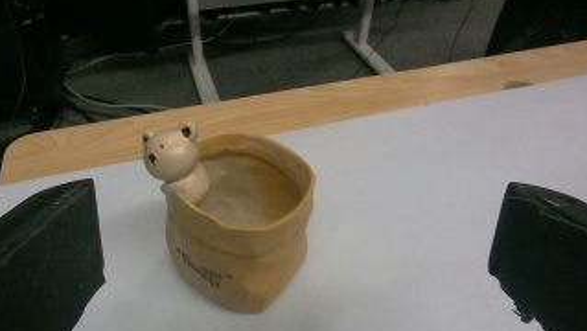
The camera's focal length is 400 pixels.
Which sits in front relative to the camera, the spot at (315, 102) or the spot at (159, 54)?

The spot at (315, 102).

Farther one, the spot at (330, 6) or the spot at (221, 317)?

The spot at (330, 6).

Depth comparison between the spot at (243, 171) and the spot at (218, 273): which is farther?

The spot at (243, 171).

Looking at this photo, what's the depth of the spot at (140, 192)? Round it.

Roughly 12 inches.

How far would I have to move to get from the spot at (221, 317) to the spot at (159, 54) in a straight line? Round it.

Roughly 69 inches.

